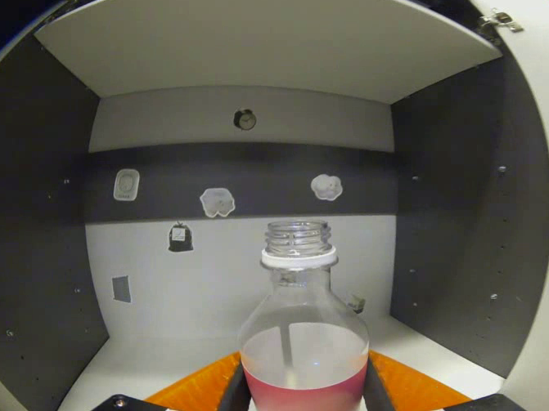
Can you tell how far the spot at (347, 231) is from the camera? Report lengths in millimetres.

About 375 millimetres

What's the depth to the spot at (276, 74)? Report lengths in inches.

About 13.1 inches

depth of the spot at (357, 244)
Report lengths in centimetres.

About 37.7 centimetres

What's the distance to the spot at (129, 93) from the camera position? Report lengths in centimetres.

About 33.1 centimetres

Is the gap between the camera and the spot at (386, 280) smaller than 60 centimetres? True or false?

True

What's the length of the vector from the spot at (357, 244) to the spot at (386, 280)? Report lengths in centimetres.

About 9.2 centimetres

